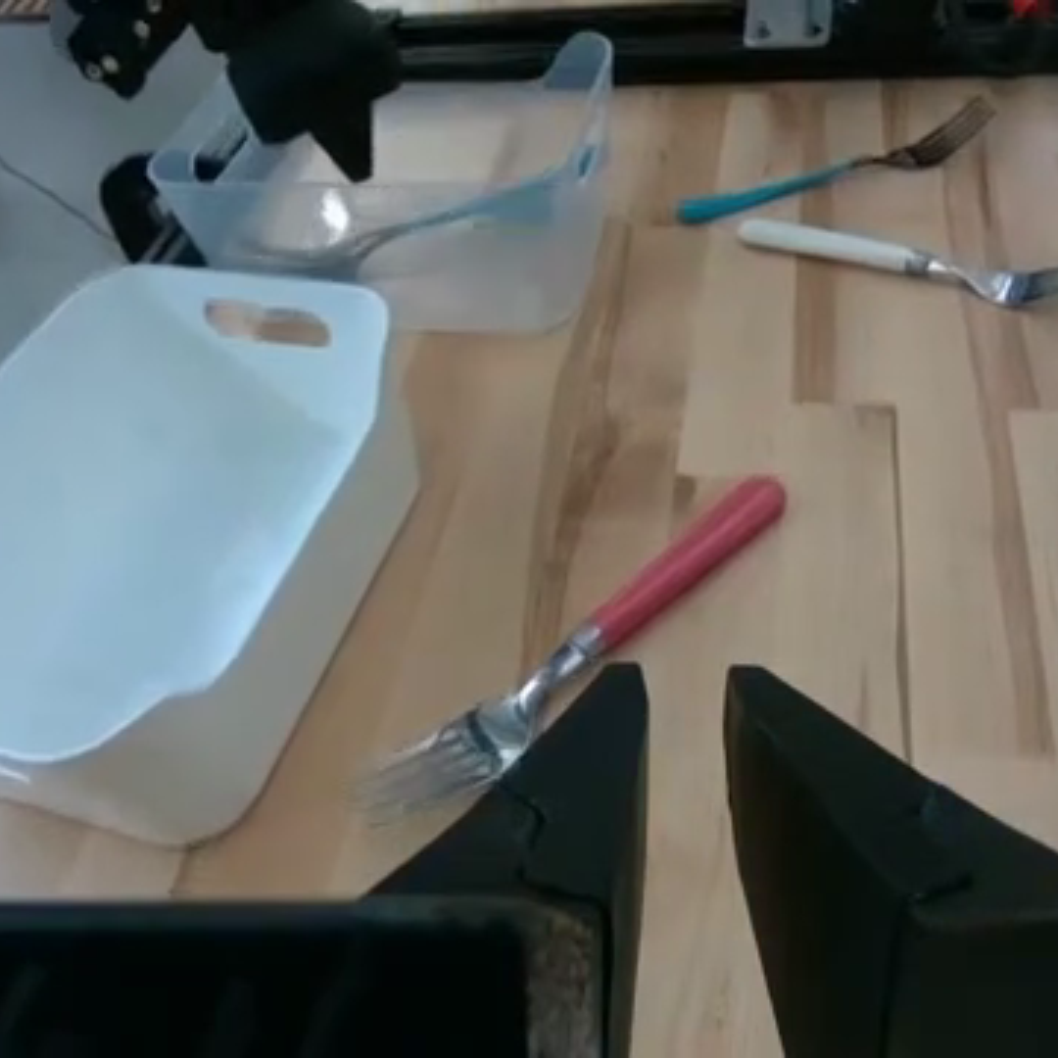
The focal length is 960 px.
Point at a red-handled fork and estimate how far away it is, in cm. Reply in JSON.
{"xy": [468, 750], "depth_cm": 31.3}
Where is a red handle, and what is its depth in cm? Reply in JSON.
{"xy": [750, 509], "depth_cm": 35.8}
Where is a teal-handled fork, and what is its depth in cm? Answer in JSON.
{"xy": [953, 133], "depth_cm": 50.8}
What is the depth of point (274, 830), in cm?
30.6
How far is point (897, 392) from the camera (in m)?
0.397
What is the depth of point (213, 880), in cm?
29.7
